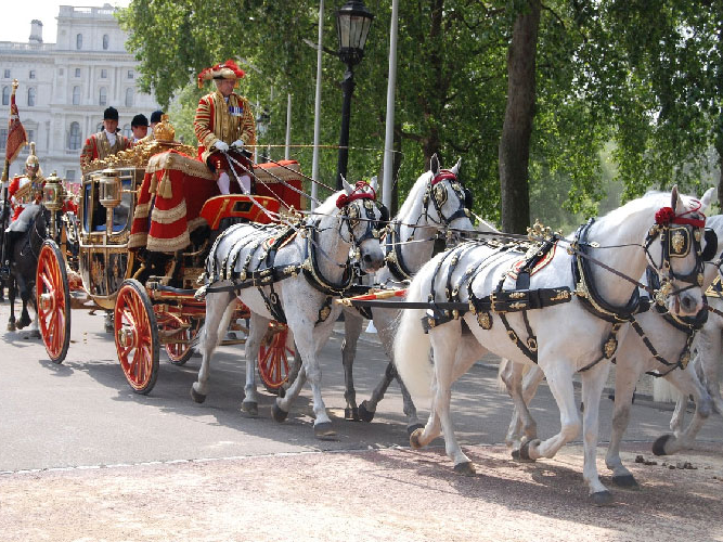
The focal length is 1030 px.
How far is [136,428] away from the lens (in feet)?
29.8

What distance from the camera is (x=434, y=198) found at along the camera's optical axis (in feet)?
31.6

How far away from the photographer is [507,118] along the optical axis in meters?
17.8

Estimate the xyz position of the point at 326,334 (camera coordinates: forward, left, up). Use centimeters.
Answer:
(969, 33, -60)

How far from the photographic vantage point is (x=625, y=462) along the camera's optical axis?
8570 millimetres

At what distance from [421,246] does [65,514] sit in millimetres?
4667

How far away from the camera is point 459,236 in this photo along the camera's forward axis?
30.9 feet

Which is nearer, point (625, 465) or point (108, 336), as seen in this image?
point (625, 465)

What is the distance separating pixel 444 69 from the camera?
25.4 metres

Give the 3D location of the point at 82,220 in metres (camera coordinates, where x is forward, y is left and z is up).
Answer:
(13.40, 3.62, 0.65)

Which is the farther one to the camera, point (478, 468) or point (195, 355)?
point (195, 355)

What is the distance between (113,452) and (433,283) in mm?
2851

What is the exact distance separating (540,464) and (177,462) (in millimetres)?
2921

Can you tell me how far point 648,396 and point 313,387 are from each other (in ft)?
17.9

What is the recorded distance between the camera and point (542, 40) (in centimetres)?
2439

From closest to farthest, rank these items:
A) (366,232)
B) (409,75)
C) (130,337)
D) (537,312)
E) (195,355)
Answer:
(537,312) < (366,232) < (130,337) < (195,355) < (409,75)

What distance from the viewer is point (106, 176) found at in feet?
40.4

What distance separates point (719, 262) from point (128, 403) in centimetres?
581

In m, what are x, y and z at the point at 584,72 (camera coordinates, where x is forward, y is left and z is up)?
(23.50, -5.10, 4.54)

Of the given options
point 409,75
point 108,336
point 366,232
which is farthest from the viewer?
point 409,75

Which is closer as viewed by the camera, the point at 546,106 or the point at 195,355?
the point at 195,355

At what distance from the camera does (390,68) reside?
1883 cm

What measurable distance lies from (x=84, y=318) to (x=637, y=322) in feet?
48.8
